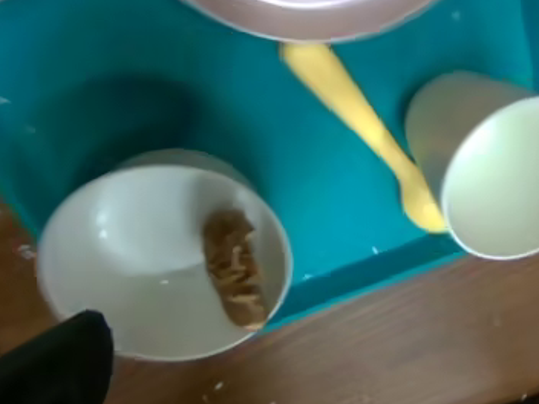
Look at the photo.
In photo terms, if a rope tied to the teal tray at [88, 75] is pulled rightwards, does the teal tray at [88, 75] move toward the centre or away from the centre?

toward the centre

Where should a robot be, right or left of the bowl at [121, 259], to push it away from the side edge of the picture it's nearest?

left

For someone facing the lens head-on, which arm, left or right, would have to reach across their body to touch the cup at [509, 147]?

right

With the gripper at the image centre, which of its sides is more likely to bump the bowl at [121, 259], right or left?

left

